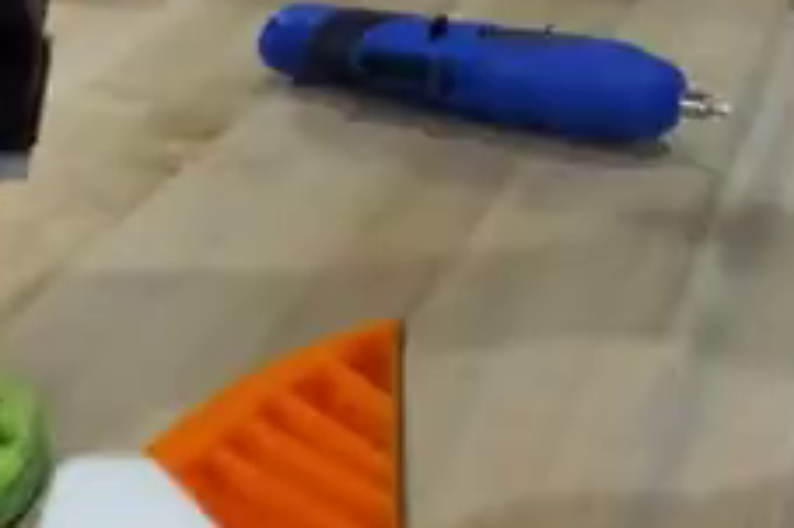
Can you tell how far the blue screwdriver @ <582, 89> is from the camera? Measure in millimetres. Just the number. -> 570
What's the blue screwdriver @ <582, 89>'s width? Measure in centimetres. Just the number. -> 4.3
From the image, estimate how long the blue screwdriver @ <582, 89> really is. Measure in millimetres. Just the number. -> 227
